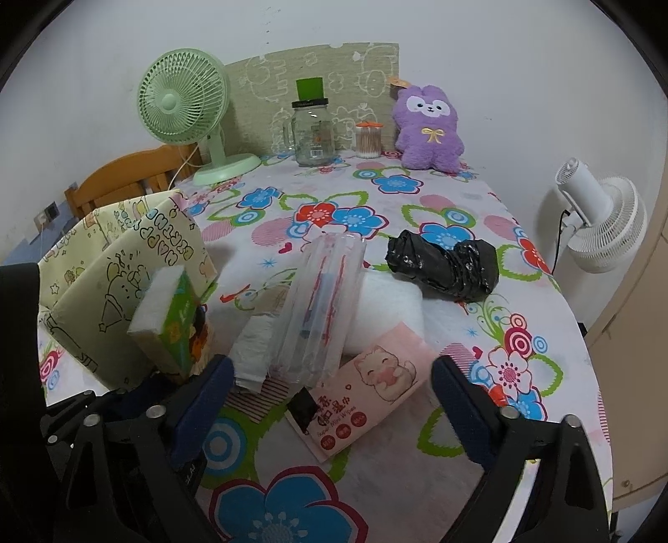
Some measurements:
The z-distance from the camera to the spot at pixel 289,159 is 0.545 m.
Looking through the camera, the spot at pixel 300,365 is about 0.140 m away.
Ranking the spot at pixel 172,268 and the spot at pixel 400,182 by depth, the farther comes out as the spot at pixel 400,182.
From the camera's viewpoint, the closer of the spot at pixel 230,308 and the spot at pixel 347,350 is the spot at pixel 347,350.
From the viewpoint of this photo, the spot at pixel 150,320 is 0.110 m away.
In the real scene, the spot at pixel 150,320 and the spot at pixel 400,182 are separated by 0.391 m, point to point.
